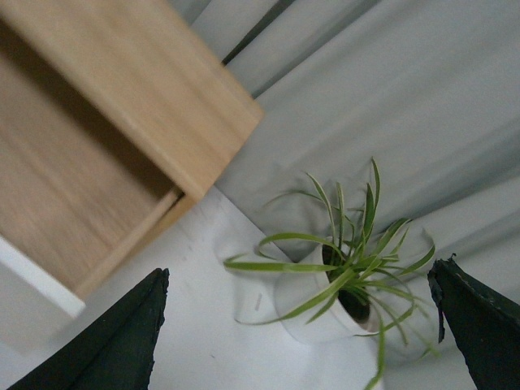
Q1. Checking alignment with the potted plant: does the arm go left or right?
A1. Right.

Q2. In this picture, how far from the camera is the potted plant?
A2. 50.1 cm.

